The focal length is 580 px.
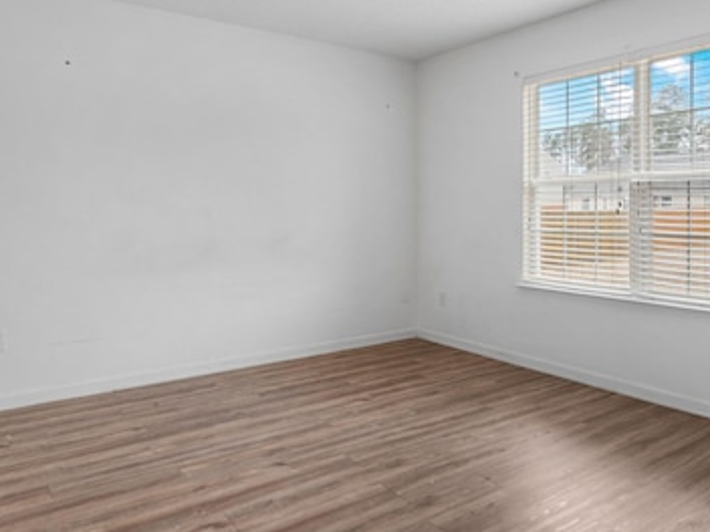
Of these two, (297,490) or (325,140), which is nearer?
(297,490)

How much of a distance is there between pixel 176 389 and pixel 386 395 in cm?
148

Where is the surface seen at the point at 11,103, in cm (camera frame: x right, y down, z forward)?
(-214, -105, 403)

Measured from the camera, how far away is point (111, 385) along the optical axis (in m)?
4.45

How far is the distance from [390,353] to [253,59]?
2721mm

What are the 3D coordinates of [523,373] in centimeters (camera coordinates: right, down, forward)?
(130, 82, 441)

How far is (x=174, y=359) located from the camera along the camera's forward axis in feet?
15.3

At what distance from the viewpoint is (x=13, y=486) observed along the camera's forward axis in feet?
9.86

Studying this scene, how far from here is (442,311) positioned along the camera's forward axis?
548cm

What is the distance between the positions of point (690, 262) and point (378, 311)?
293cm

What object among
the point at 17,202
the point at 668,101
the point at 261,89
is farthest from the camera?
the point at 261,89

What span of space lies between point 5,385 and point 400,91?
3.80 metres

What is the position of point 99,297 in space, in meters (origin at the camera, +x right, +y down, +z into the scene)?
(-1.70, 0.19, 4.40)

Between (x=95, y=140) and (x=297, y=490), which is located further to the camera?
(x=95, y=140)

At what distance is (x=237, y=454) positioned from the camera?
10.5 feet

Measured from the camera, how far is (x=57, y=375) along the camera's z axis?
4303mm

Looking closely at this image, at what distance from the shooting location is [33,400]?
4222 millimetres

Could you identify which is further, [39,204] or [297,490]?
[39,204]

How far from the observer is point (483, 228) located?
493 centimetres

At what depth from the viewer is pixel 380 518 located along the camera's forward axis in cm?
246

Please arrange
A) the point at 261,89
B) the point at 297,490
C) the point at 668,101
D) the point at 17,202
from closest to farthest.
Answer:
the point at 297,490, the point at 668,101, the point at 17,202, the point at 261,89

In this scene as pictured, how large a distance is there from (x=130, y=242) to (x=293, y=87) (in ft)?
5.83

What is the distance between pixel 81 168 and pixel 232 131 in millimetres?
1077
